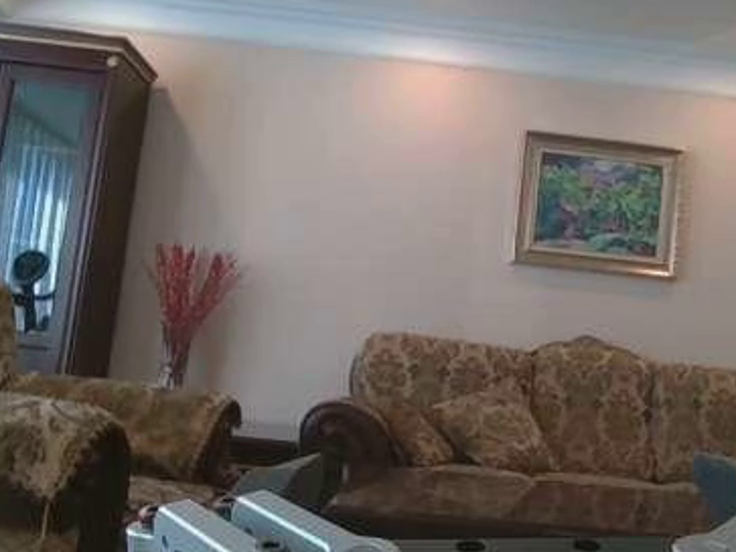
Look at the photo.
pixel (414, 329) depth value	3552 millimetres.
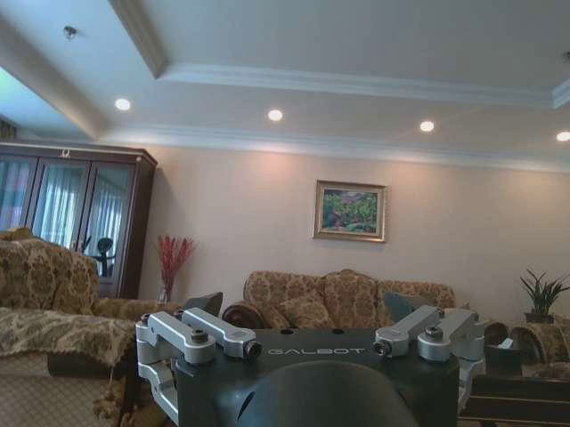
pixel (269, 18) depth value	2272 millimetres.
